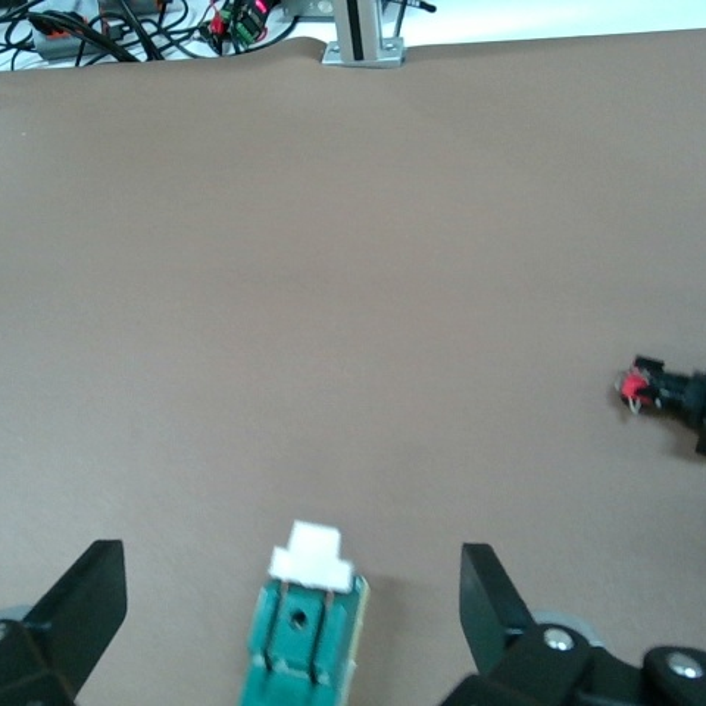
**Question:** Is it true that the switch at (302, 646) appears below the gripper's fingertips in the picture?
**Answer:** yes

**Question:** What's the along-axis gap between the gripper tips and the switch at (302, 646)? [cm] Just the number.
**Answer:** 8.0

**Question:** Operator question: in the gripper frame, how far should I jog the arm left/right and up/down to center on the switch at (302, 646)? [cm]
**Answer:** left by 0.1, down by 7.2

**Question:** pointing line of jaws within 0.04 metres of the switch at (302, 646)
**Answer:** no

